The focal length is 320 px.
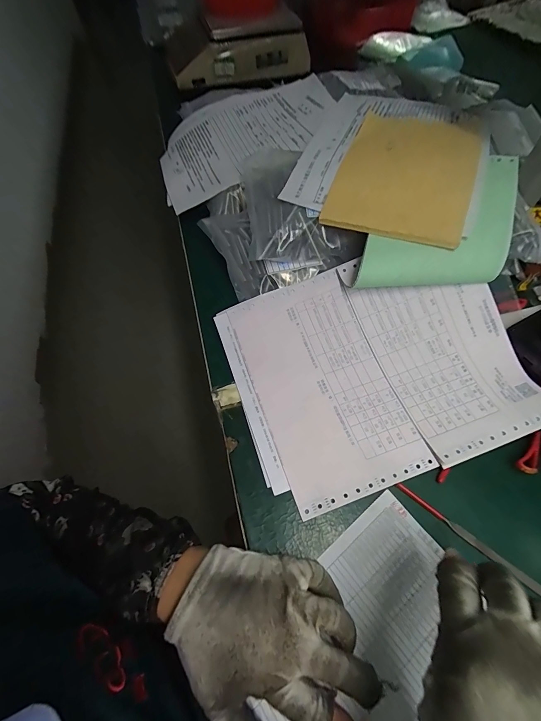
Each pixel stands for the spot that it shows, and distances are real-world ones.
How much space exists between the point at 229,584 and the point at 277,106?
690mm

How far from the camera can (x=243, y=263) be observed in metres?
0.392

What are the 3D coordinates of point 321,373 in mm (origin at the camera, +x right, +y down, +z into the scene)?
(56, 14, 347)

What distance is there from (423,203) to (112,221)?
1.190 meters

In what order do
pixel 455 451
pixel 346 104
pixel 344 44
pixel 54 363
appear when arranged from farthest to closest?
pixel 54 363, pixel 344 44, pixel 346 104, pixel 455 451

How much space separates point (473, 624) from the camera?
0.158 m

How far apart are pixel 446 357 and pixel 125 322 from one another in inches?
57.56

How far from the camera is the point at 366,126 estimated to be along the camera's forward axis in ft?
1.375

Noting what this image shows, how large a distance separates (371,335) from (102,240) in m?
1.275

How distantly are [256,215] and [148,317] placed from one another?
3.959 ft

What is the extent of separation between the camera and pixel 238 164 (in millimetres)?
496

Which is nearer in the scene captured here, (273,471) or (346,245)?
(273,471)

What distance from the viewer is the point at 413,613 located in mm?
244

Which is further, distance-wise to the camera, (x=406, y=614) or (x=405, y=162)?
(x=405, y=162)

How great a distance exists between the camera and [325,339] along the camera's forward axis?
361mm

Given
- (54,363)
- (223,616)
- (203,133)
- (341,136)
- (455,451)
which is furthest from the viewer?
(54,363)

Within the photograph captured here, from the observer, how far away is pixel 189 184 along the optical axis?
0.515 m

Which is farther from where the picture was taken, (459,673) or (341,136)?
(341,136)

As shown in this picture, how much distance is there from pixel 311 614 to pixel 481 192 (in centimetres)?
41.6

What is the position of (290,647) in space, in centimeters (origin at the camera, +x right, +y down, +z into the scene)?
(1.3, 19.0, 20.9)

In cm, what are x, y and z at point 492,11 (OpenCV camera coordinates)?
(68.9, -108.3, 97.8)

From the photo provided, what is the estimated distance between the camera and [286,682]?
20.3 centimetres

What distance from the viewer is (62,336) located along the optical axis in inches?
58.88
